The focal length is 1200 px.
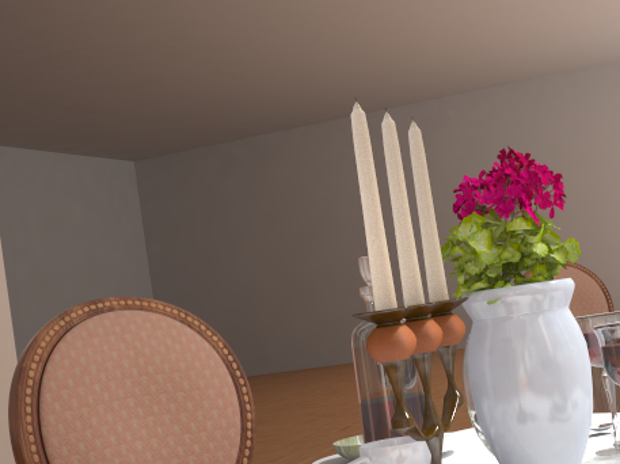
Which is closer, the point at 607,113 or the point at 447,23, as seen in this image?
the point at 447,23

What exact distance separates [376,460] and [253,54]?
13.5m

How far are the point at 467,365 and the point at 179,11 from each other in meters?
11.2

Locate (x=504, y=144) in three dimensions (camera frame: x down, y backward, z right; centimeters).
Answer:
(-137, -1877, 304)

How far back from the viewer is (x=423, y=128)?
63.3 ft

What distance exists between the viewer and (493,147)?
1883 centimetres

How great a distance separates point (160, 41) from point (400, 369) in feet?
41.1

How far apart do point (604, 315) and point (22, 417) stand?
945 millimetres

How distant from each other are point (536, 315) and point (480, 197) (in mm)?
114

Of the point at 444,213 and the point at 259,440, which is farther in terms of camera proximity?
the point at 444,213

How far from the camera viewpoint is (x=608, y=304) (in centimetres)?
428

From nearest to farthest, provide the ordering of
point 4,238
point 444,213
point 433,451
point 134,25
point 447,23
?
point 433,451 < point 134,25 < point 447,23 < point 4,238 < point 444,213

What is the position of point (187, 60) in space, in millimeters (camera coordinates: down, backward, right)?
(-1986, -14151, -1407)

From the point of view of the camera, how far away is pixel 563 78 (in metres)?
18.4

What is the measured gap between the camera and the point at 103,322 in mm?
1865

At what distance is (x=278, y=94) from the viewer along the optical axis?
16995 mm

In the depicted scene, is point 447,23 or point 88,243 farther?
point 88,243

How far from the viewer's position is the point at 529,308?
1019mm

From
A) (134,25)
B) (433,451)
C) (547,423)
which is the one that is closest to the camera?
(433,451)

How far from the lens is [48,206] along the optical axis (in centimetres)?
1891

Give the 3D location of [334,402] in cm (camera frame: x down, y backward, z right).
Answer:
(165, -1161, 24)

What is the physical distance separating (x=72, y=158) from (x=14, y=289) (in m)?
2.84

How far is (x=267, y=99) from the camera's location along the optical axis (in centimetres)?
1729
